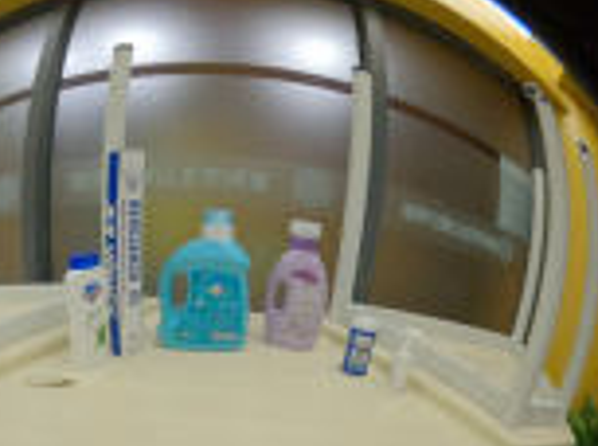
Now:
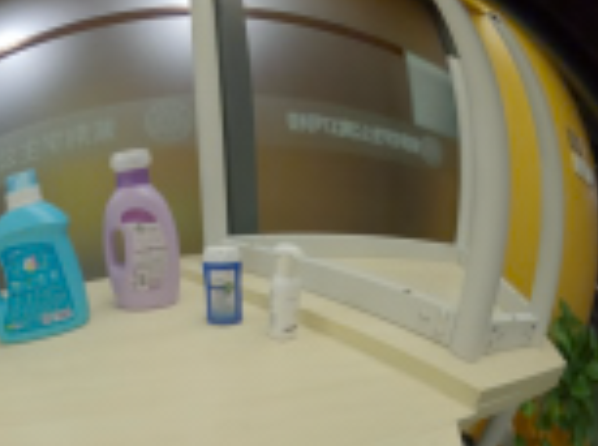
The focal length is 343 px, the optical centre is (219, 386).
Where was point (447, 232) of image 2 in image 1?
[506, 325]
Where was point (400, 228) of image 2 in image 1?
[471, 316]
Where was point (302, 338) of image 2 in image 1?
[407, 396]
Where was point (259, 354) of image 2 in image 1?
[382, 401]
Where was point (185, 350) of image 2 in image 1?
[331, 388]
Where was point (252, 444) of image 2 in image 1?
out of view
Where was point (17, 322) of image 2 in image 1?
[188, 332]
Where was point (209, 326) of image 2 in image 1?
[341, 374]
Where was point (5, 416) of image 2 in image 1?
[198, 407]
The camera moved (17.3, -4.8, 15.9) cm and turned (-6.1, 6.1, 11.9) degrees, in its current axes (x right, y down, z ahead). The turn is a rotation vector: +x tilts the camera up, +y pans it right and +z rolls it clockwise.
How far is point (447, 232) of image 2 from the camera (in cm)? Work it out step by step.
In image 1: (506, 325)
Lens distortion: too large to triangulate
Estimated depth ≈ 91.0 cm
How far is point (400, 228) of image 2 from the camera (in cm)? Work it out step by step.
In image 1: (471, 316)
Lens distortion: too large to triangulate
Estimated depth ≈ 89.2 cm
